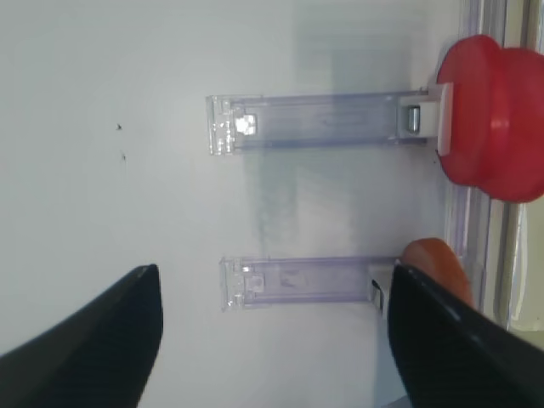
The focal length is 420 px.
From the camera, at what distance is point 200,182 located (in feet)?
0.957

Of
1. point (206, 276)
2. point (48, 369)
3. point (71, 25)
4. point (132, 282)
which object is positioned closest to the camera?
point (48, 369)

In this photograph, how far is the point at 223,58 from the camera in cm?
27.3

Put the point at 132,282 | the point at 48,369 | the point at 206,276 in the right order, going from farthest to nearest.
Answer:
the point at 206,276 > the point at 132,282 > the point at 48,369

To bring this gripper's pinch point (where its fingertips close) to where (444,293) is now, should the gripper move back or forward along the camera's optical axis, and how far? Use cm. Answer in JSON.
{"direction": "back", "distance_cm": 2.2}

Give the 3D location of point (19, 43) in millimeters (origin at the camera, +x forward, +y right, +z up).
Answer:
(272, -165, 92)

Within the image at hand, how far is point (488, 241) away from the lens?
11.67 inches

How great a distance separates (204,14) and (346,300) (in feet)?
0.729

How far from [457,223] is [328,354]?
0.449 ft

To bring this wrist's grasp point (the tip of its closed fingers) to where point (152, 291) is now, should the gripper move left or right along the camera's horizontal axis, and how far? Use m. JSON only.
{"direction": "left", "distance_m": 0.032}

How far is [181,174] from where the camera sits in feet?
0.954

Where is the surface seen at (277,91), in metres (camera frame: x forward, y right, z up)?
(0.277, 0.003, 0.062)

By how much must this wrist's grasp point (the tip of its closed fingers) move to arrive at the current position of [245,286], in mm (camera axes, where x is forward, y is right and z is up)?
(187, -22, -47)

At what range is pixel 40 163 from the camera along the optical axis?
0.952 ft

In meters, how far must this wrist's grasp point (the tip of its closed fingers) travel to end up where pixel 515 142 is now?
0.165

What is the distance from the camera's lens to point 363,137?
0.928 feet

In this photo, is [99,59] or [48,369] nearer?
[48,369]

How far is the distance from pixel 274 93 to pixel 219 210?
9.0 centimetres

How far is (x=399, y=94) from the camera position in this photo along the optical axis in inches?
10.86

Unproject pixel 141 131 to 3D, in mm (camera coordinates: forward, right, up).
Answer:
(284, -90, 37)

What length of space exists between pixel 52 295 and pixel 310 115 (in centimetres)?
23.2

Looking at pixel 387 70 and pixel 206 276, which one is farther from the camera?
pixel 206 276

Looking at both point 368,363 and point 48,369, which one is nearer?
point 48,369

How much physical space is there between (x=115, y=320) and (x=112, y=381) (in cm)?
1.2

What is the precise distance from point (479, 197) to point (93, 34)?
27.9 centimetres

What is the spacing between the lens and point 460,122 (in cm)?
22.4

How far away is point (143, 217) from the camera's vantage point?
298 mm
